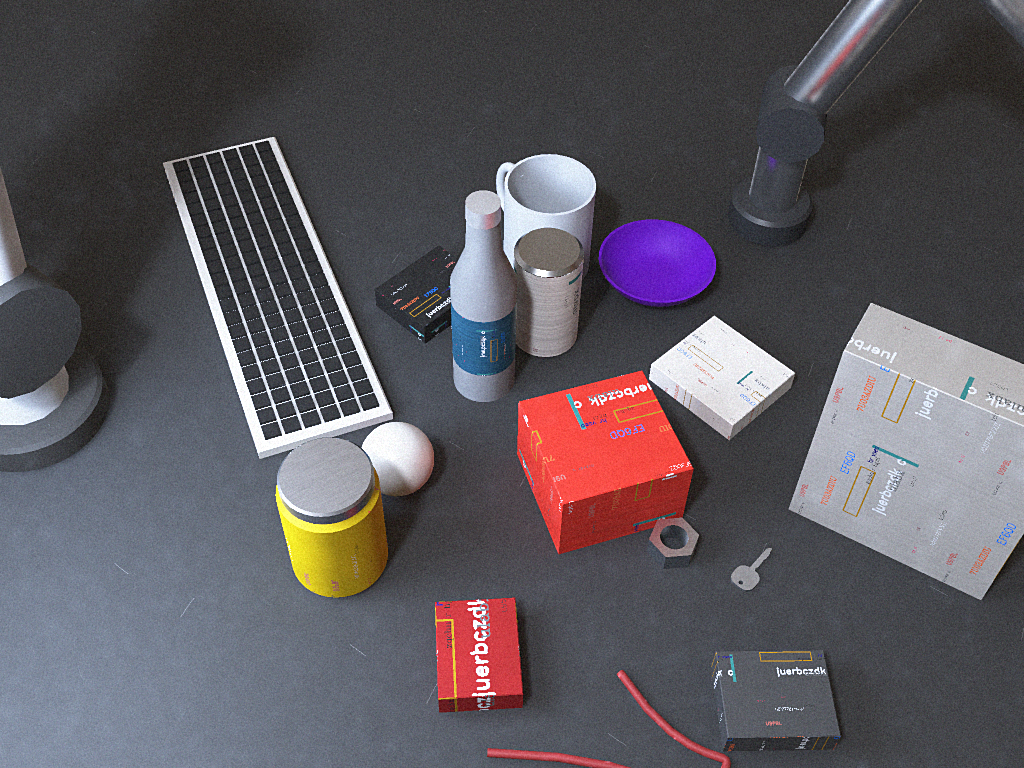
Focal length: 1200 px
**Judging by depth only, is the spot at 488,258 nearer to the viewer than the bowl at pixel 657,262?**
Yes

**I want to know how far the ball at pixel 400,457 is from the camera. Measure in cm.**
Around 104.7 centimeters

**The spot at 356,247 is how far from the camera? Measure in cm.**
Around 129.7 centimeters

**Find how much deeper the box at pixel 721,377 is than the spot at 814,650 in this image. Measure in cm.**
Around 18.4 centimeters

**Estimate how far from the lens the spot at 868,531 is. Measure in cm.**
Around 105.2 centimeters

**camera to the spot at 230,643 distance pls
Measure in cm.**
Around 99.9 centimeters

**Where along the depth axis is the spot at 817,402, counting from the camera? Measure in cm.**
Around 117.1 centimeters

